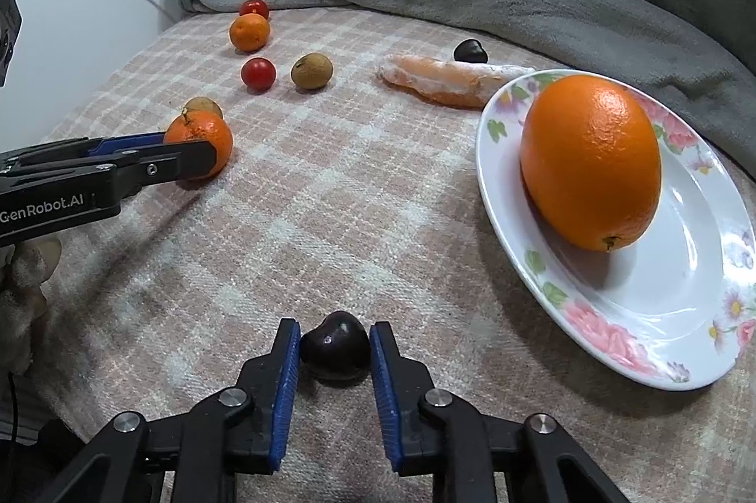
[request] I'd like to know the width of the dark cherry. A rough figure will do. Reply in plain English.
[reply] That'd be about 23 mm.
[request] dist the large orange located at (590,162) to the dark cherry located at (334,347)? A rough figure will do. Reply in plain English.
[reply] Close to 108 mm.
